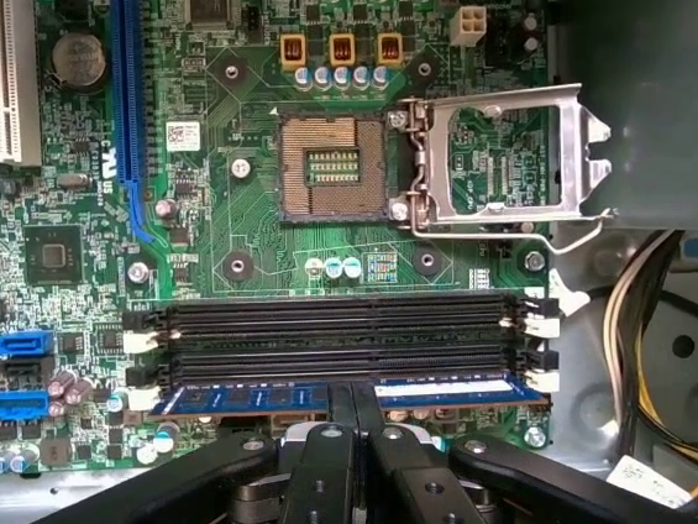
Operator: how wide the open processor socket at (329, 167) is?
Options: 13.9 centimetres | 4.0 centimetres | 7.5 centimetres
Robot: 4.0 centimetres
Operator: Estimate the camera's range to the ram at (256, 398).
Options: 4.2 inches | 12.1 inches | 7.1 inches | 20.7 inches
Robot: 7.1 inches
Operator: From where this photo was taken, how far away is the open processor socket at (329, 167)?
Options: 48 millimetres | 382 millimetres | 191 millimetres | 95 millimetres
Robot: 191 millimetres
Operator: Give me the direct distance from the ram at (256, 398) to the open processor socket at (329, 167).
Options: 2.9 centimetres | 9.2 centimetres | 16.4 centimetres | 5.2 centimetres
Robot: 9.2 centimetres
